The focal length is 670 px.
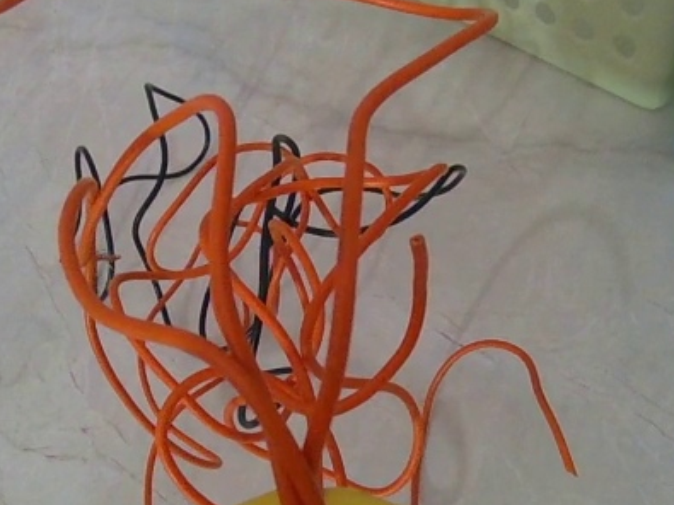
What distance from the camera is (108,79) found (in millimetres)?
288

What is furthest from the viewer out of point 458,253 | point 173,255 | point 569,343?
point 173,255

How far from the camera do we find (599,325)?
0.602 ft

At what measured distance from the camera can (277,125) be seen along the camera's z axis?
252 millimetres

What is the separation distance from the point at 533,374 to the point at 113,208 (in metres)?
0.156

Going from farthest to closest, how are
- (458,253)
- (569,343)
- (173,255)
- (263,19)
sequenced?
(263,19) > (173,255) > (458,253) > (569,343)

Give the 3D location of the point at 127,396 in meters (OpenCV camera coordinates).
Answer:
(-0.062, 0.043, 0.195)

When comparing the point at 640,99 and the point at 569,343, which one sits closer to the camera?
the point at 569,343

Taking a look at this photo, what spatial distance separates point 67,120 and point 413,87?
14.4 cm

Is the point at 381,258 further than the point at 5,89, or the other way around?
the point at 5,89

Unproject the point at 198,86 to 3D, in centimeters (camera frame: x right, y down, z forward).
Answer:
(-5.7, -6.8, 27.4)

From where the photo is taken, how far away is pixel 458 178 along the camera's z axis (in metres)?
0.221

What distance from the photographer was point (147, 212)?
0.239m

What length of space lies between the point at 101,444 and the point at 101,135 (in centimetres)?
13.2

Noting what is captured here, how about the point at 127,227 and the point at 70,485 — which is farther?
the point at 127,227

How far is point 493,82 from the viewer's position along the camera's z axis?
0.243m

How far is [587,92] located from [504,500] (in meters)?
0.141

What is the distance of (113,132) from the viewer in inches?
10.52

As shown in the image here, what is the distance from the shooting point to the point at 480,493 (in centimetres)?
16.4

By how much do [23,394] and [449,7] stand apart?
204 mm

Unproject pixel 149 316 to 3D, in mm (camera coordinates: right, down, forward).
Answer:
(-60, 20, 210)

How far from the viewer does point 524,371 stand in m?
0.180

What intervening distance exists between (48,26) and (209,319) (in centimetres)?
20.1
